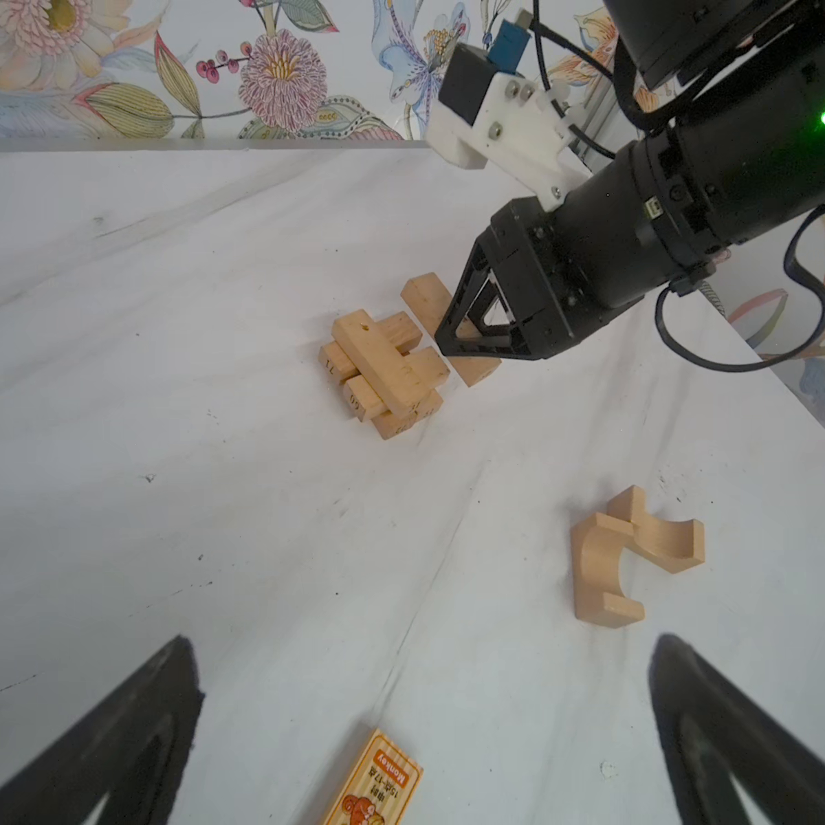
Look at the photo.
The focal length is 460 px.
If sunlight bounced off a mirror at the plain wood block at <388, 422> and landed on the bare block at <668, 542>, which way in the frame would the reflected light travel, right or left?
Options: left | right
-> right
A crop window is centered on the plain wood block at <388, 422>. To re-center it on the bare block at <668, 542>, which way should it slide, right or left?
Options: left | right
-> right
